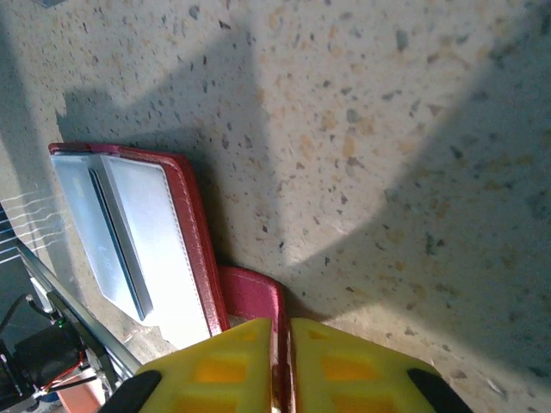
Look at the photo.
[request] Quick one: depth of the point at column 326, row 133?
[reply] 2.9 in.
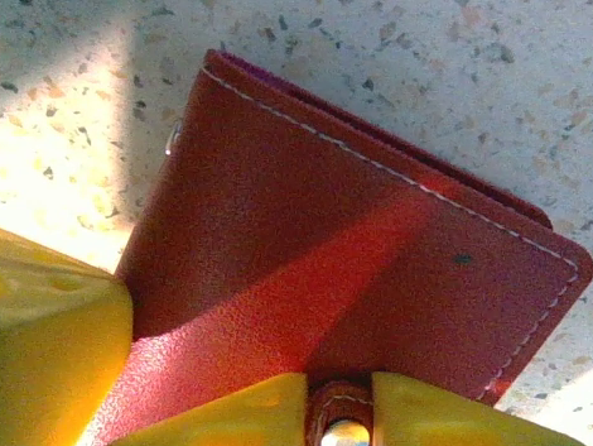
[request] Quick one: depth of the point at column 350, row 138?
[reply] 3.0 in.
